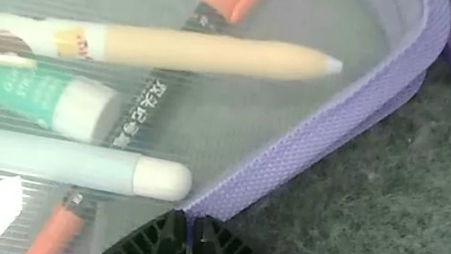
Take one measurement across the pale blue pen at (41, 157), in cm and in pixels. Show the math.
True size ~ 1.2 cm
Edges: (38, 178), (45, 137)
Size in the image = sqrt((45 - 38)**2 + (178 - 137)**2) = 42 px
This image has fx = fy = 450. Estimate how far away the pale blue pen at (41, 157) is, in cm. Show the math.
Depth = focal length * true size / size in the image = 450 * 1.2 / 42 = 12.9 cm
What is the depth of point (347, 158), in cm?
14.1
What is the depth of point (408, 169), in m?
0.140
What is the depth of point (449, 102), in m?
0.143
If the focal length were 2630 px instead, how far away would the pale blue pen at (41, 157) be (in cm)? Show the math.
Depth = focal length * true size / size in the image = 2630 * 1.2 / 42 = 75.1 cm
